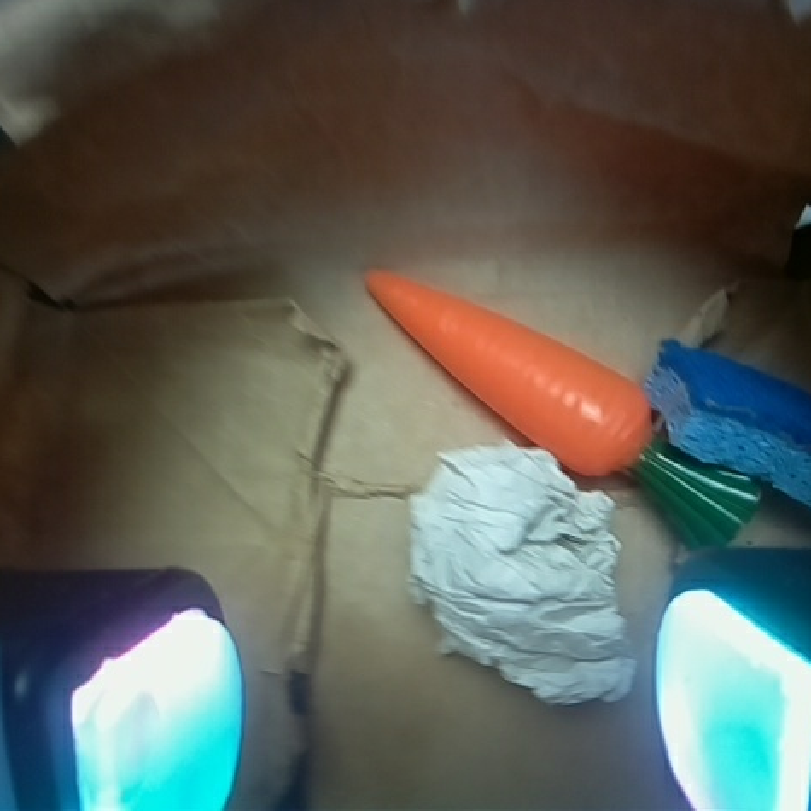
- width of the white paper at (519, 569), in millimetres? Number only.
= 49
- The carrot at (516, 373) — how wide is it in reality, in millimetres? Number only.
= 24
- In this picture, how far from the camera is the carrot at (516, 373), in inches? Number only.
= 6.0
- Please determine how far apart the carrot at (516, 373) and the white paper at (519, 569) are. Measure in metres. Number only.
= 0.056
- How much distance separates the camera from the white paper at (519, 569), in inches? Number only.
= 4.6
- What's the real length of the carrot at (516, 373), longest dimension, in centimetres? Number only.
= 8.3
